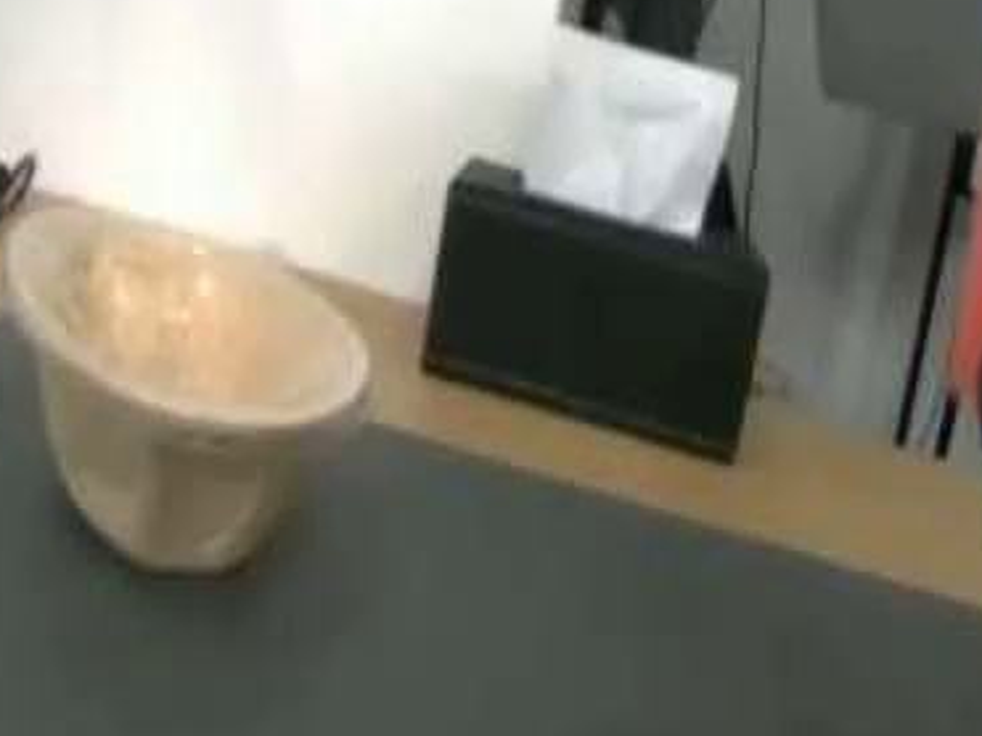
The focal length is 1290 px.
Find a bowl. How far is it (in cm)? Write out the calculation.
Location: (202, 435)
Opposite edges: (3, 254), (296, 481)
Span in the image = sqrt((296 - 3)**2 + (481 - 254)**2) = 371 px
Physical span ~ 13.8 cm
Distance = focal length * physical span / span in the image = 1290 * 13.8 / 371 = 48.0 cm
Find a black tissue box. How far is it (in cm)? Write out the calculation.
Location: (573, 311)
Opposite edges: (438, 260), (752, 356)
Span in the image = sqrt((752 - 438)**2 + (356 - 260)**2) = 328 px
Physical span ~ 19.0 cm
Distance = focal length * physical span / span in the image = 1290 * 19.0 / 328 = 74.7 cm
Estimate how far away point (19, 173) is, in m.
0.881
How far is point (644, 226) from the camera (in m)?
0.775
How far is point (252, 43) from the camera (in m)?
0.949
